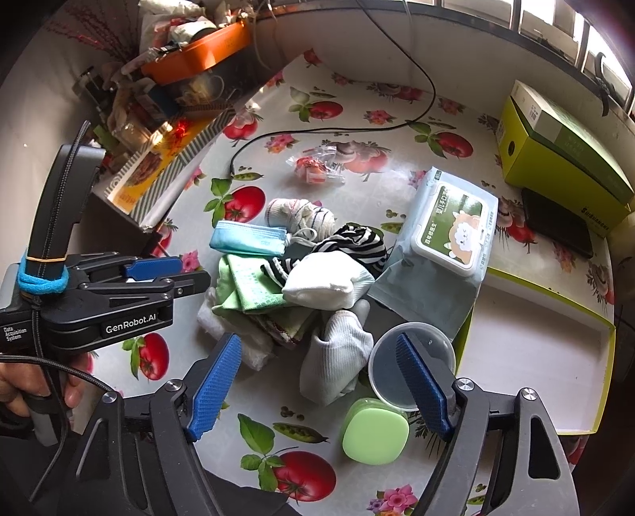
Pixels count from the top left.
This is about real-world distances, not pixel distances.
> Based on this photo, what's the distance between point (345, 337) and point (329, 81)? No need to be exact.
21 in
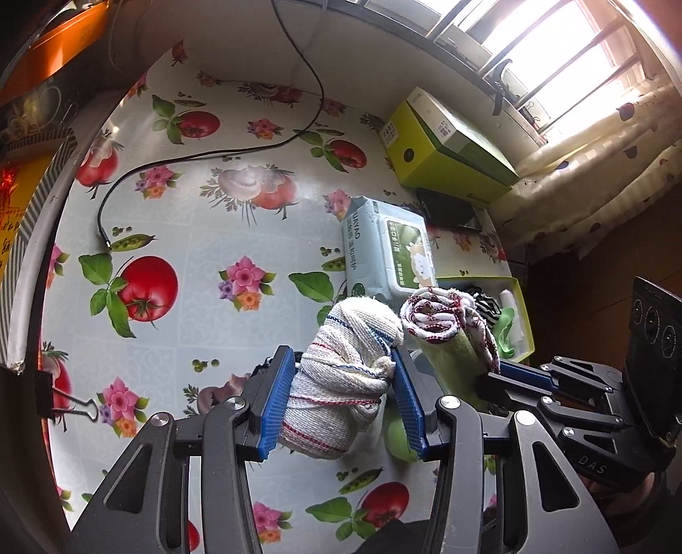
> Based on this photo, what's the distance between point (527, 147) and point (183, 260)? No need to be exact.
32 in
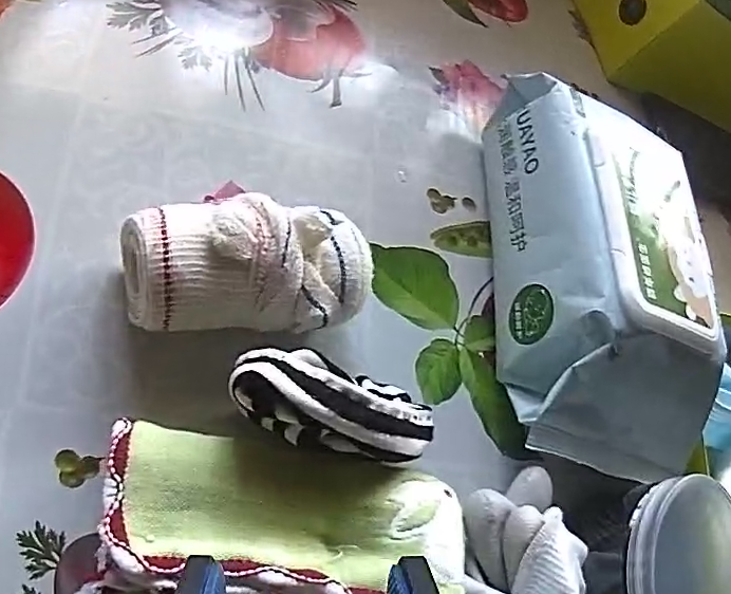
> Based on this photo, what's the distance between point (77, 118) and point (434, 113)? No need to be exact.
7 in
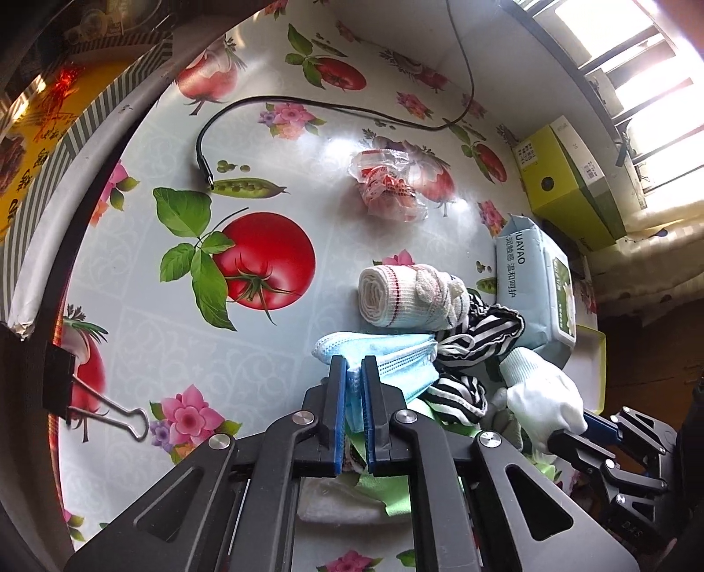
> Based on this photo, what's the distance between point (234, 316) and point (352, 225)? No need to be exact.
4 in
